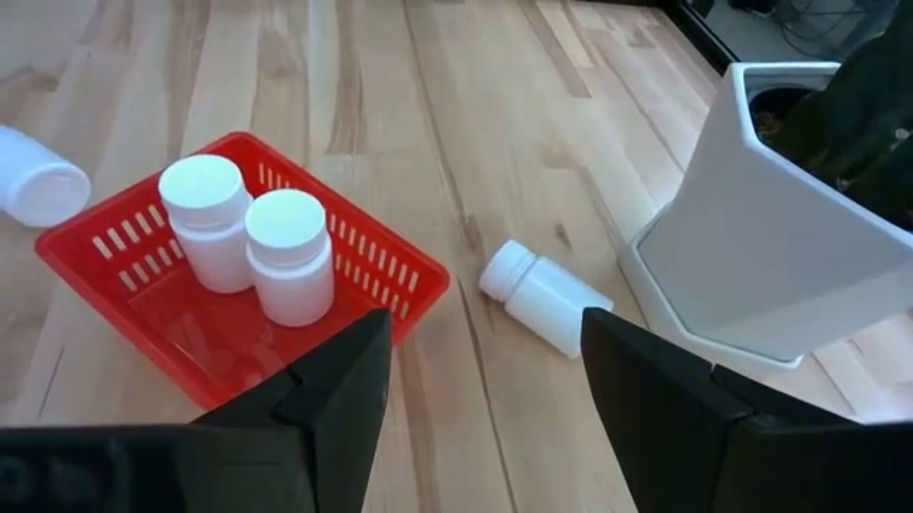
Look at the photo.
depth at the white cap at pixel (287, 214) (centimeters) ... 21.1
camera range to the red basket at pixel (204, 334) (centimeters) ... 24.4
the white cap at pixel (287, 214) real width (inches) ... 1.3
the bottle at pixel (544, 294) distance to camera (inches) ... 10.1
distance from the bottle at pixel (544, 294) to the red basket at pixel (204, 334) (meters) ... 0.183
